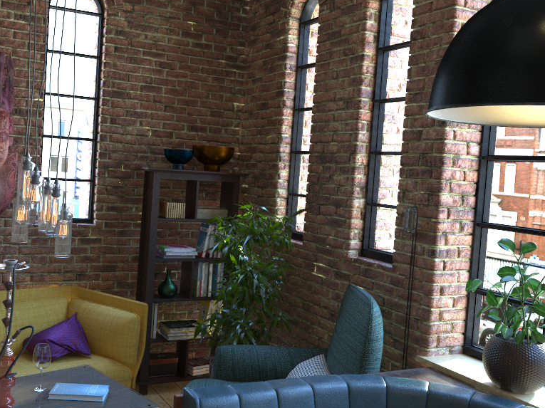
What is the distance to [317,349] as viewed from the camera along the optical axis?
371 cm

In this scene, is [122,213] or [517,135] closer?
[517,135]

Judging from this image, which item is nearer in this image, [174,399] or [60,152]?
[174,399]

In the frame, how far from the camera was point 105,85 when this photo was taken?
460 cm

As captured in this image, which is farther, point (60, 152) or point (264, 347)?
point (60, 152)

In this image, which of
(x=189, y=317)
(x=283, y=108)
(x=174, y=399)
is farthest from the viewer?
(x=189, y=317)

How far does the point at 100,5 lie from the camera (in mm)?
4622

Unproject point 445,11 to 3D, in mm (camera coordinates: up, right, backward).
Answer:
(956, 856, -3153)

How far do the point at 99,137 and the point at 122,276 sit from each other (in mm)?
1077

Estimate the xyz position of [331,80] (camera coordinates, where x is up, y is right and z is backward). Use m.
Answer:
(0.79, 0.38, -4.03)

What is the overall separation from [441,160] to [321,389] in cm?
128

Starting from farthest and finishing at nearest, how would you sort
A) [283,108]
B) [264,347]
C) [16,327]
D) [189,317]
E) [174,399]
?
1. [189,317]
2. [283,108]
3. [16,327]
4. [264,347]
5. [174,399]

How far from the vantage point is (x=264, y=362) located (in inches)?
142

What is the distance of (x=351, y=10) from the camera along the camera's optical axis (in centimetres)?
385

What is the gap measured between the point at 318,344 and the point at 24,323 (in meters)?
1.96

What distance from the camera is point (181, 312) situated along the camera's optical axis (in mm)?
5040

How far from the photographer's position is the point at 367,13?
147 inches

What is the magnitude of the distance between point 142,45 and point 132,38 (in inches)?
3.6

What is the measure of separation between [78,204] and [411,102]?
2.64 meters

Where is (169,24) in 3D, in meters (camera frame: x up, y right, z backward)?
(1.39, -0.80, -4.81)

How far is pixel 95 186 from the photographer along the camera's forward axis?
15.4ft

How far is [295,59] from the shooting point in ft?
15.0

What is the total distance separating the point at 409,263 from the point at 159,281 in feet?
7.54
